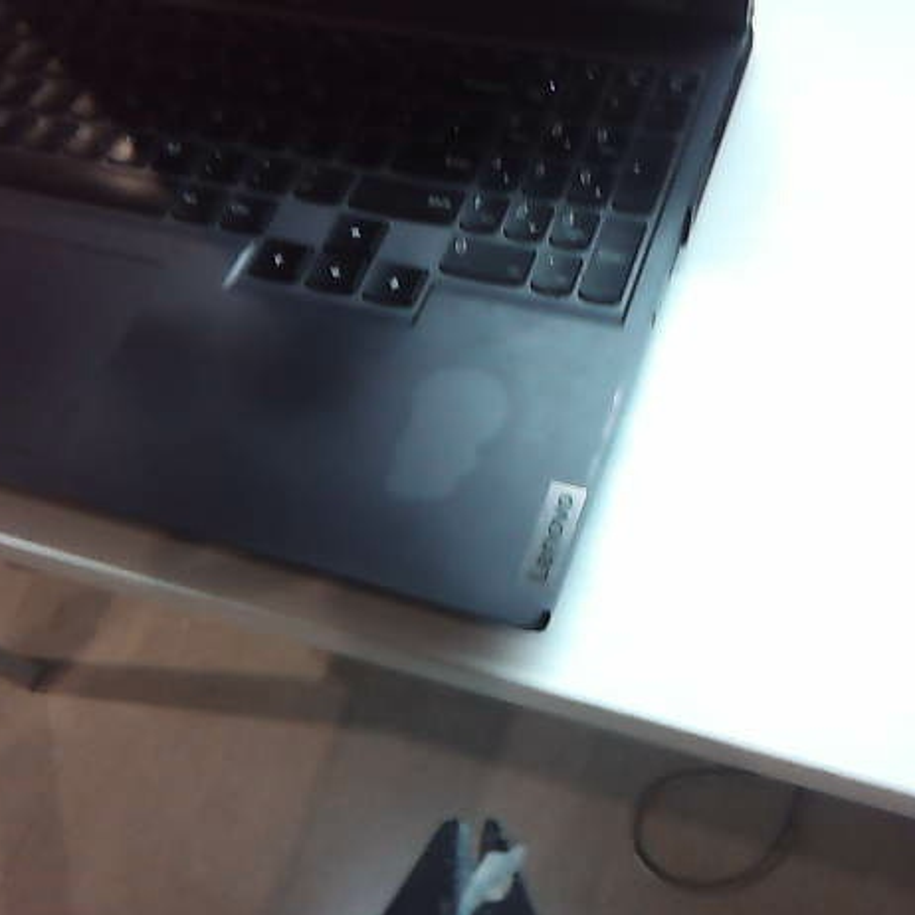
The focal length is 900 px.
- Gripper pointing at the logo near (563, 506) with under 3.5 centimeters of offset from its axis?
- No.
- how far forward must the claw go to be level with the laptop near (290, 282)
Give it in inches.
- 8.5 inches.
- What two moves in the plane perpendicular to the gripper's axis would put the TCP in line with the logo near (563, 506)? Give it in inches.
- 0.4 inches right / 2.1 inches down.
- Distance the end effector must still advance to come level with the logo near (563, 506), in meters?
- 0.140 meters.
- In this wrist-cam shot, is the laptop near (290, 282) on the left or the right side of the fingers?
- Left.
